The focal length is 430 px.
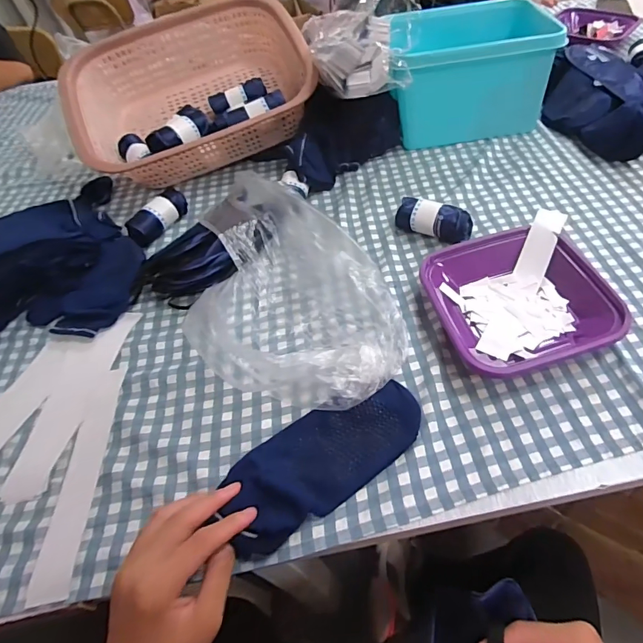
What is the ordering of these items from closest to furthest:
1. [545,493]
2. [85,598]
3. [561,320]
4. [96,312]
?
[545,493]
[85,598]
[561,320]
[96,312]

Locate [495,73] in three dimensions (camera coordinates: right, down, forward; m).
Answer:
(0.276, -0.395, 0.628)

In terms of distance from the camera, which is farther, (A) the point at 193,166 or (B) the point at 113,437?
(A) the point at 193,166

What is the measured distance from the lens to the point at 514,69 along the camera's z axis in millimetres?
622

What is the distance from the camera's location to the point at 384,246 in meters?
0.577

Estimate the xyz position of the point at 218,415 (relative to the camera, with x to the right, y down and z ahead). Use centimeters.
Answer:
(-10.2, 9.5, 47.4)

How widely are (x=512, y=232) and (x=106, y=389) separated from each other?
520 mm

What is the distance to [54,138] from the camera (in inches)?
34.21

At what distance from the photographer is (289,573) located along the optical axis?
665 mm

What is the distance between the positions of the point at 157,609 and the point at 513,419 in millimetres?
316

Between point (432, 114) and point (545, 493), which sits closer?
point (545, 493)

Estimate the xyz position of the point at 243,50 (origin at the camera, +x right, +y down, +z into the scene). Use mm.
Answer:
(-139, -502, 794)

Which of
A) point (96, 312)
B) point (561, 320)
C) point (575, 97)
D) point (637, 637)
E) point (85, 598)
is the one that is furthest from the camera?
point (637, 637)

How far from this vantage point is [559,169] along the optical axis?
2.019 ft

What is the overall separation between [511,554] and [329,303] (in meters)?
0.560

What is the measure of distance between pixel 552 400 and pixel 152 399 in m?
0.414

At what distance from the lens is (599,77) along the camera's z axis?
65.0cm

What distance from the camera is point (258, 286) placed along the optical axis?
0.567 m

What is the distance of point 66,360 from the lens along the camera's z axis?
54.8 centimetres

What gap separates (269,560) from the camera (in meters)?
0.377

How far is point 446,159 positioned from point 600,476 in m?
0.520

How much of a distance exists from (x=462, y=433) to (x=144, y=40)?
81.6cm

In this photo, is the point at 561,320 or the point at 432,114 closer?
the point at 561,320
